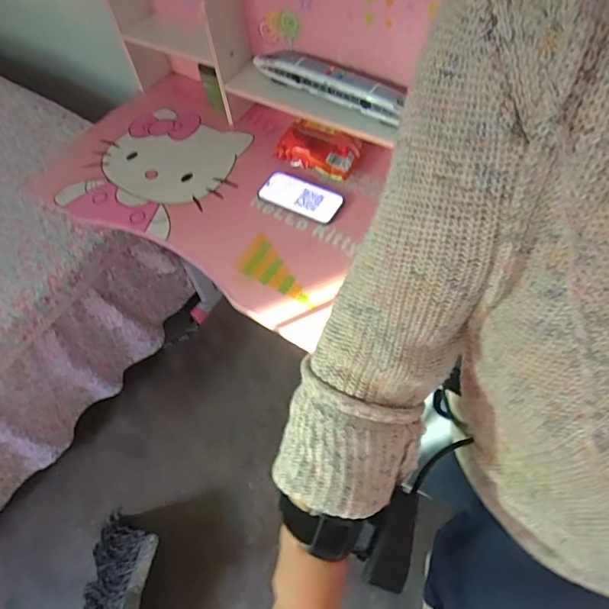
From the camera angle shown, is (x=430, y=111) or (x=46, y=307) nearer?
(x=430, y=111)

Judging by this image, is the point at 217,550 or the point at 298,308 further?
the point at 217,550

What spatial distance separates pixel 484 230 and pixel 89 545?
1318 mm

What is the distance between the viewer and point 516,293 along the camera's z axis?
0.233 m

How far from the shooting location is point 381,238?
26.2 cm

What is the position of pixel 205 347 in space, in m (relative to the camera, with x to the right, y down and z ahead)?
(-0.308, 0.134, 1.463)

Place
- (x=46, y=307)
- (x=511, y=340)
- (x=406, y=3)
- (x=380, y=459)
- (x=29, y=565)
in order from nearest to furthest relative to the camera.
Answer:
(x=511, y=340)
(x=380, y=459)
(x=406, y=3)
(x=46, y=307)
(x=29, y=565)

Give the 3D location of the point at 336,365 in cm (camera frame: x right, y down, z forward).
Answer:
(2.1, 4.1, 31.1)

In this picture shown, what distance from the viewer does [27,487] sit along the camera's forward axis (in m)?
1.225

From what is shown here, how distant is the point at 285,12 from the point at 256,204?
0.356 m

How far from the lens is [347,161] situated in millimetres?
919

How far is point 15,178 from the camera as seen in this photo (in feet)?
4.103

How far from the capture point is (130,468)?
1252 mm

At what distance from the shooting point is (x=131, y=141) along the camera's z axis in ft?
3.422

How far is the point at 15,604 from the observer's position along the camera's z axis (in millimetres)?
1132

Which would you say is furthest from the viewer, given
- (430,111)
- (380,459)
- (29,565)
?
(29,565)

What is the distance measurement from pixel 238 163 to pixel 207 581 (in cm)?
95.1

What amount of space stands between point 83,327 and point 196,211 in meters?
0.466

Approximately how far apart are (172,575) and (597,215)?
1.225m

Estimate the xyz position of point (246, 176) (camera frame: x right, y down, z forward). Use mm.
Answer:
(-118, -257, 947)

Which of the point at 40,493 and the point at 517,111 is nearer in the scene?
the point at 517,111

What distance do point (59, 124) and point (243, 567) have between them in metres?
1.268

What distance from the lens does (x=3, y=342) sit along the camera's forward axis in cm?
100.0
